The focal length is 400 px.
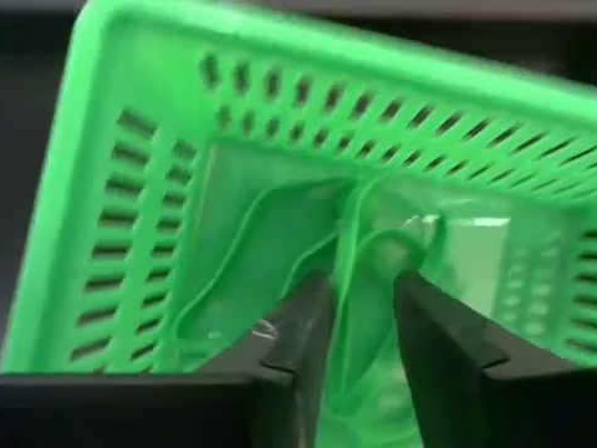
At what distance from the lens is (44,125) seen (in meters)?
0.151

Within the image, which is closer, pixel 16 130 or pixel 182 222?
pixel 182 222

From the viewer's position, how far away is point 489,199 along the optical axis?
0.456ft

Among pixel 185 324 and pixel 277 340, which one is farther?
pixel 185 324

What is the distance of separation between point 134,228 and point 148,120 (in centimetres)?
2.6

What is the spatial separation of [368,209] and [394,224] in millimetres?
11

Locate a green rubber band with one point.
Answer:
(362, 269)

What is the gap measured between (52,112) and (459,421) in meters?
0.160

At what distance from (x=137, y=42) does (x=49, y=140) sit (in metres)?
0.085

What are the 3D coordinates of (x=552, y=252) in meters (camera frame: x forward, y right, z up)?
(0.142, 0.094, -0.010)

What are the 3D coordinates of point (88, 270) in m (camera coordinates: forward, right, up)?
(0.087, -0.043, -0.010)

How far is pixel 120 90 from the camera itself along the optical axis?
3.44 inches

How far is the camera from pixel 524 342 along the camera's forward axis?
0.213ft

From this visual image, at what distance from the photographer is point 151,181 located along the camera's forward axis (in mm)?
107

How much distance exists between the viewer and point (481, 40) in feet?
0.453

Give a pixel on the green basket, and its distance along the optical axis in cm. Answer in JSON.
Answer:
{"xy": [345, 213], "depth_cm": 13.3}

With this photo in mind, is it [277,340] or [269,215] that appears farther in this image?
[269,215]

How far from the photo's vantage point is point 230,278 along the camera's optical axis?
0.134 meters

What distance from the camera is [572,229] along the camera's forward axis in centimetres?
14.0
